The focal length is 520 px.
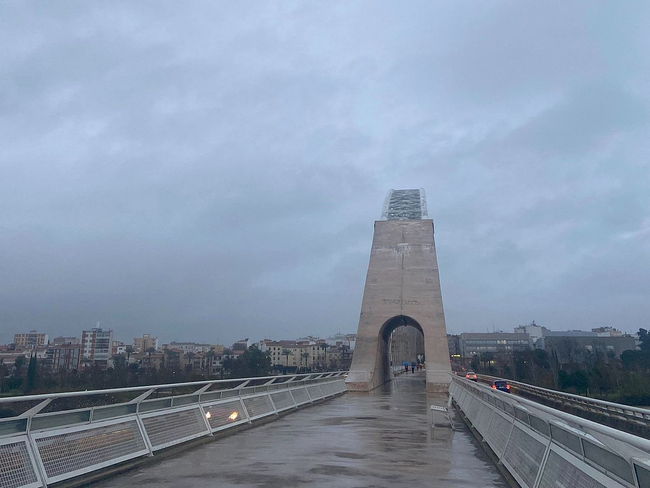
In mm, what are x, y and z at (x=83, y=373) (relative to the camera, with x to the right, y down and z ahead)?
(-27474, 14749, 59058)

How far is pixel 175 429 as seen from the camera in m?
8.47

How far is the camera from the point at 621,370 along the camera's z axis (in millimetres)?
54086

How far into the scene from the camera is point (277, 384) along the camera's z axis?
15.3m

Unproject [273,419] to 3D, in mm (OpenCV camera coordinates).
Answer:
(-1247, 4290, 12643)

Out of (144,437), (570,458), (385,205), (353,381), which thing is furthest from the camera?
(385,205)

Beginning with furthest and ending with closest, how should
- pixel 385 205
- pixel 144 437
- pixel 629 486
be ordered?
pixel 385 205 → pixel 144 437 → pixel 629 486

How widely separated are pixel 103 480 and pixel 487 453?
5.63 metres

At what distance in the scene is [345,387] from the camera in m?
27.9

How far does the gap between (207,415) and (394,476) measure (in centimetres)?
454

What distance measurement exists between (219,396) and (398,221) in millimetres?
33408

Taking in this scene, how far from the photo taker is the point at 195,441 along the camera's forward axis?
872 centimetres

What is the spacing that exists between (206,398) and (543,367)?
6903cm

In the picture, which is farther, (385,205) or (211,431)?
(385,205)

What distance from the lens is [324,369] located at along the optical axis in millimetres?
71426

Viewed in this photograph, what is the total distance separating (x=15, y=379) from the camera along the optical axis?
1992 inches

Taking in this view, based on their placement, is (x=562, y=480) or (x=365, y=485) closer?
(x=562, y=480)

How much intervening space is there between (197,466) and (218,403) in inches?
142

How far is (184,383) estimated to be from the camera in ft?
29.1

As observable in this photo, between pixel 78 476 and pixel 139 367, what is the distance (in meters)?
66.1

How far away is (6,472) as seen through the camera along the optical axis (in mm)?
5055

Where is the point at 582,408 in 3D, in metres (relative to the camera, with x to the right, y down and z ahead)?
(10.89, 6.94, 21.97)
